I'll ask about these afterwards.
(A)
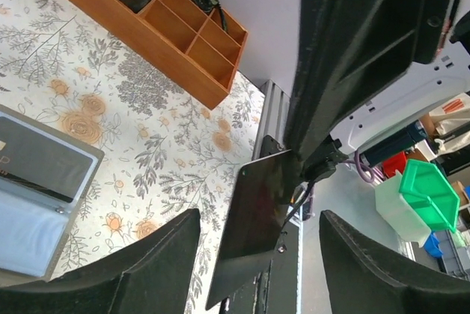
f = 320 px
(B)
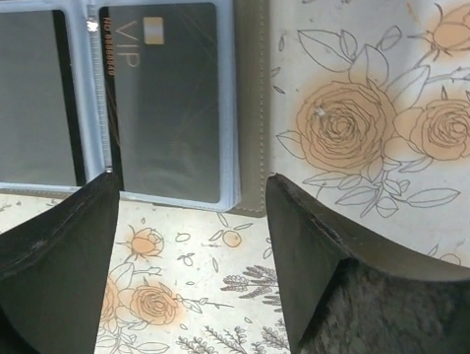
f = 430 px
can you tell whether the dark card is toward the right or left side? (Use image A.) Left
